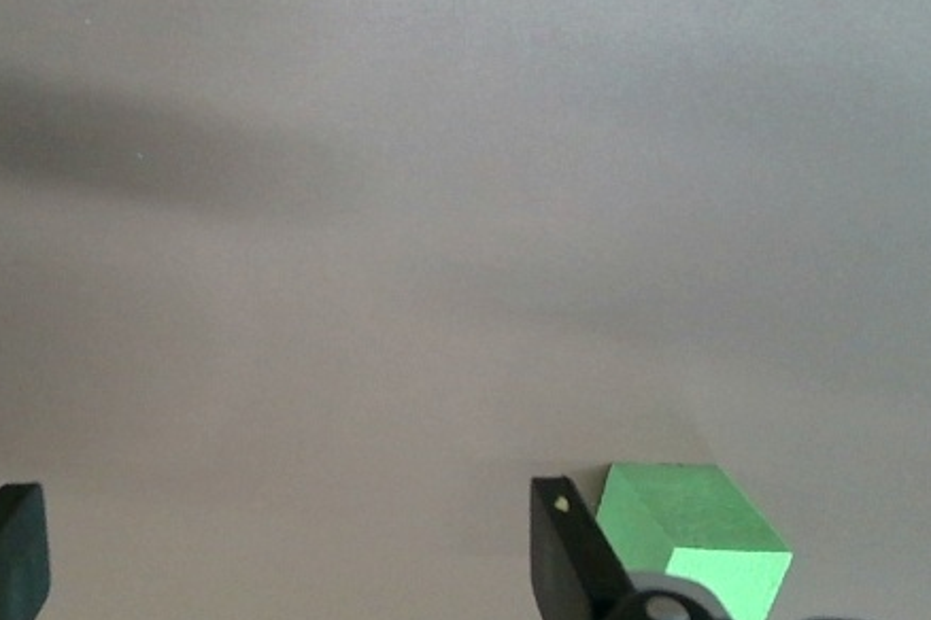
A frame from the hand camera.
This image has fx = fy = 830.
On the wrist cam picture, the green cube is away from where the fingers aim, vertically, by 5 inches down.
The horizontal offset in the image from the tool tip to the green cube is 7 inches to the right.
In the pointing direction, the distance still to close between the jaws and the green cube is 7 inches.
